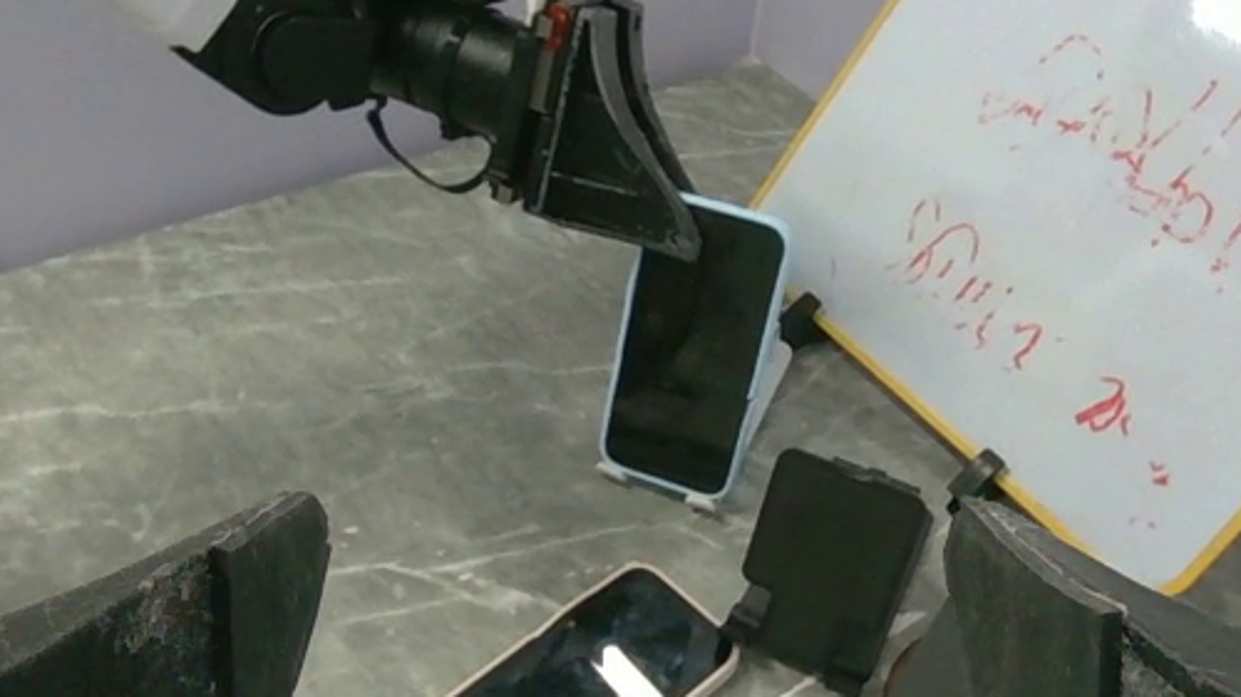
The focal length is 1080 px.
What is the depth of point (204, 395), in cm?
61.7
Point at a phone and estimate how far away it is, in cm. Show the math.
Location: (693, 350)
Edges: (674, 496), (729, 206)
Span in pixels = √((729 - 674)² + (496 - 206)²) = 295 px
Real span ≈ 15.2 cm
Depth = focal length · real span / span in pixels = 1080 · 15.2 / 295 = 55.6 cm
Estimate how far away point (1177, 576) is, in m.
0.503
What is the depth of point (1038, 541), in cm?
12.0
